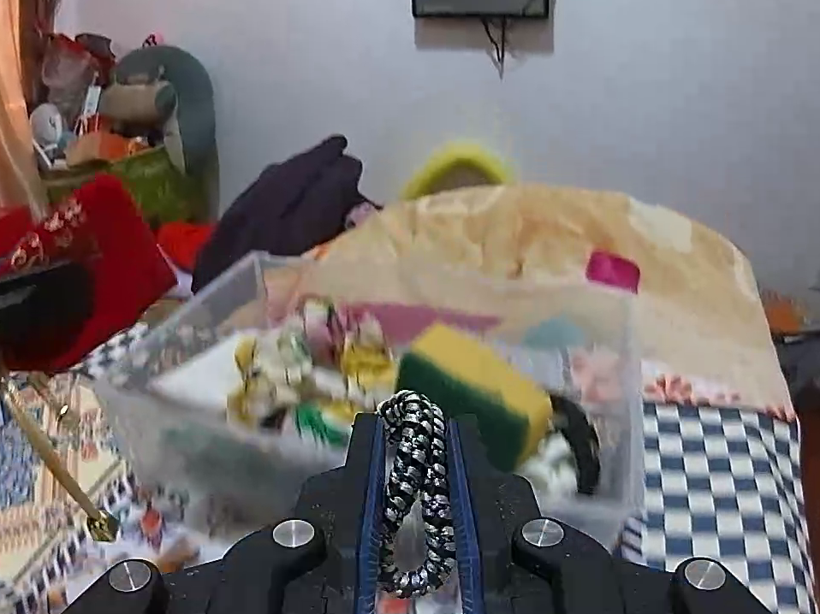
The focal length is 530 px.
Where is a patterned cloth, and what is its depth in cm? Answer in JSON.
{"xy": [716, 491], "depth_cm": 24.3}
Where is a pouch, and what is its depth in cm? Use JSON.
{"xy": [98, 259], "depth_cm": 15.1}
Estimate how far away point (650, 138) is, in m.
1.409
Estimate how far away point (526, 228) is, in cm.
82.2
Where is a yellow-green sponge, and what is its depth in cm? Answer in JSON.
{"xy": [474, 380], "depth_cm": 20.8}
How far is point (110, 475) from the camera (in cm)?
28.0
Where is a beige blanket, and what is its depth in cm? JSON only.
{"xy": [553, 243], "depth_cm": 79.6}
